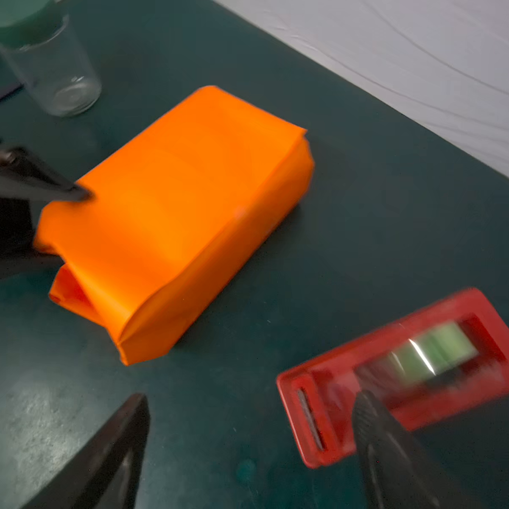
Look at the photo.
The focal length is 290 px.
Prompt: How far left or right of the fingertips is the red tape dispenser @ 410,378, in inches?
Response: That's 4.3 in to the right.

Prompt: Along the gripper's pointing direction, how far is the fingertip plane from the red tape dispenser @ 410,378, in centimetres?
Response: I'd say 7.0 cm.

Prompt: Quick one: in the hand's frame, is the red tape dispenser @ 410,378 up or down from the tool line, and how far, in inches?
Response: It's 2.6 in down in the gripper's frame.

